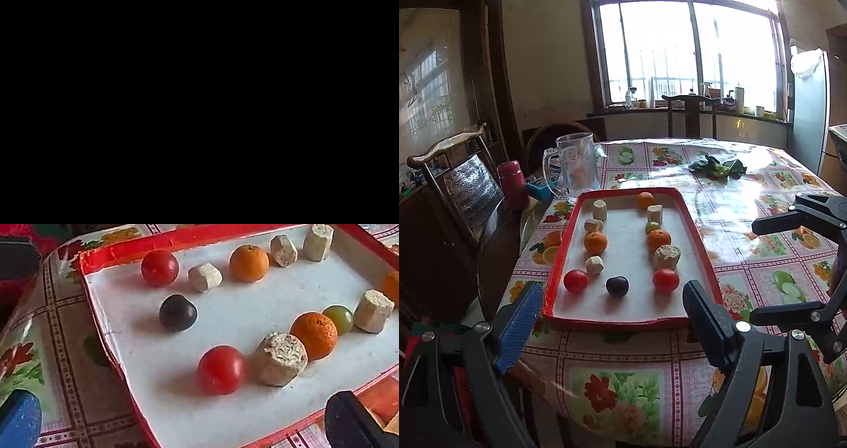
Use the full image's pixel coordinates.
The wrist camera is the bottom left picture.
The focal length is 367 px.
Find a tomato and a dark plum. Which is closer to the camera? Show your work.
Tomato: pixel (221, 369), depth: about 22.0 cm
Dark plum: pixel (177, 312), depth: about 26.5 cm
Compare the depths: 22.0 < 26.5
Closer to the camera: tomato
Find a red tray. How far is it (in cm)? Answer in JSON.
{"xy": [201, 231], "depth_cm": 34.5}
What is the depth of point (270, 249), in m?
0.359
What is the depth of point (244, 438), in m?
0.209
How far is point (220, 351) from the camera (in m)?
0.229
